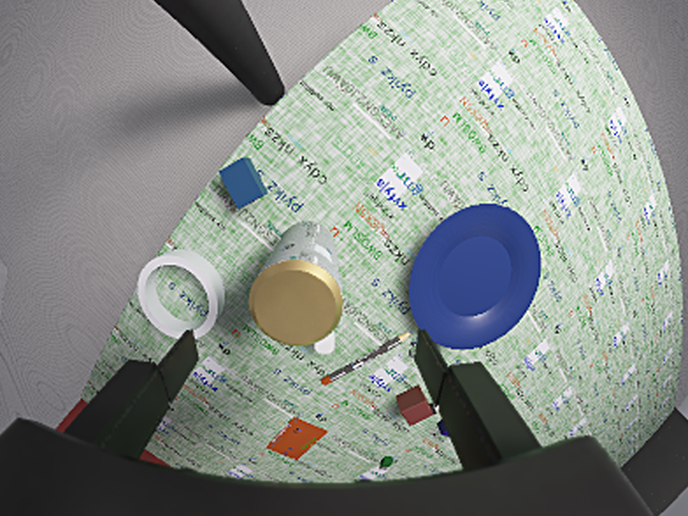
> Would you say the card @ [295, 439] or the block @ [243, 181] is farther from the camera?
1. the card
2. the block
1
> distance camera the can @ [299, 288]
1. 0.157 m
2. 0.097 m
1
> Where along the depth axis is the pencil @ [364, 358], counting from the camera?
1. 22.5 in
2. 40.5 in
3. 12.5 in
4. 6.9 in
3
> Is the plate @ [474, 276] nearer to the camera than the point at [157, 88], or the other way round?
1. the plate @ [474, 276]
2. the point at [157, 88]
1
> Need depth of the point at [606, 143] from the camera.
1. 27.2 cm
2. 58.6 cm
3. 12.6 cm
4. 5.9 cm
1
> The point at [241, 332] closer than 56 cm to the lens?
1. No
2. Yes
2
